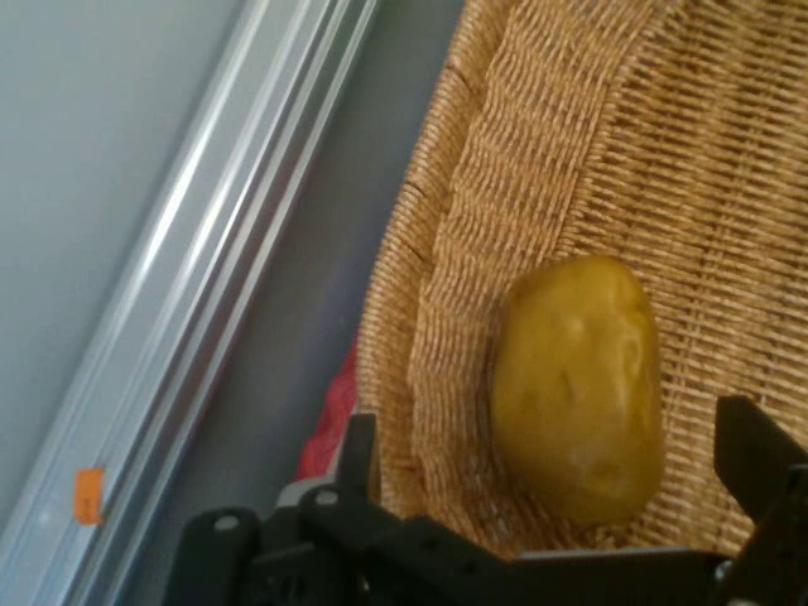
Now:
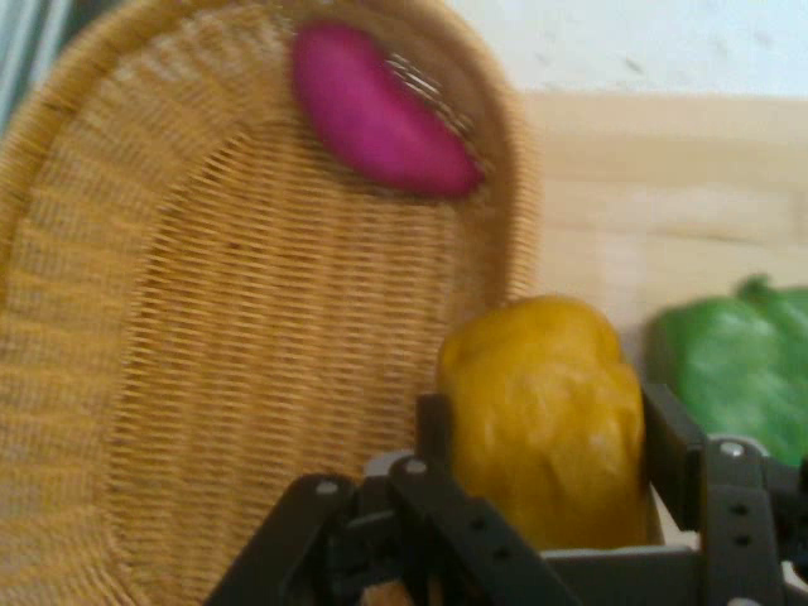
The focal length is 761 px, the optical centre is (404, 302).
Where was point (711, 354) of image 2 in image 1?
out of view
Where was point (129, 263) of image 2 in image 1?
[601, 95]
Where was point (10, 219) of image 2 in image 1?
[507, 2]
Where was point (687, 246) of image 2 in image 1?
out of view
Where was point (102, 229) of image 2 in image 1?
[580, 47]
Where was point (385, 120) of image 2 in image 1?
out of view
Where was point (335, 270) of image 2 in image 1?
out of view
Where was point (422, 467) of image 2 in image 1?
on the gripper
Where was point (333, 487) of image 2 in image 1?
on the gripper
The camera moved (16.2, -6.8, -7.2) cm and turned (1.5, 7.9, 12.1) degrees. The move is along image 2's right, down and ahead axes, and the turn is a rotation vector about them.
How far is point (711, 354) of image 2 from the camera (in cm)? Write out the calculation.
In image 1: out of view, so can't triangulate
Estimated depth ≈ 28.0 cm
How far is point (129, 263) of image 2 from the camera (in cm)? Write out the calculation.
In image 1: (601, 95)
Lens distortion: small
With the camera's turn undone = (601, 95) rotated by (-1.5, -7.9, -12.1) degrees = (448, 96)
Shift in x = 448 - 129 = 319 px
Pixels from centre = 448 - 404 = 44 px
Depth = (focal length × move right - pixels from centre × move ahead) / shift = (761 × 16.2 - 44 × (-7.2)) / 319 = (12328.2 - (-316.8)) / 319 = 12645 / 319 = 39.6 cm
